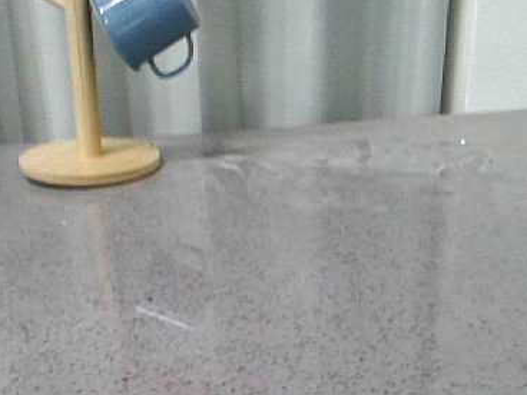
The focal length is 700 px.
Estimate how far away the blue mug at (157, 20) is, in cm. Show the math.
Real span ≈ 7.4 cm
Edges: (113, 46), (192, 0)
Span in pixels = √((192 − 113)² + (46 − 0)²) = 91 px
Depth = focal length × real span / span in pixels = 700 × 7.4 / 91 = 56.9 cm
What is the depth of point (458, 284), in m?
0.386
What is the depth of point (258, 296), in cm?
38.2
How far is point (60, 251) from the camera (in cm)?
46.0
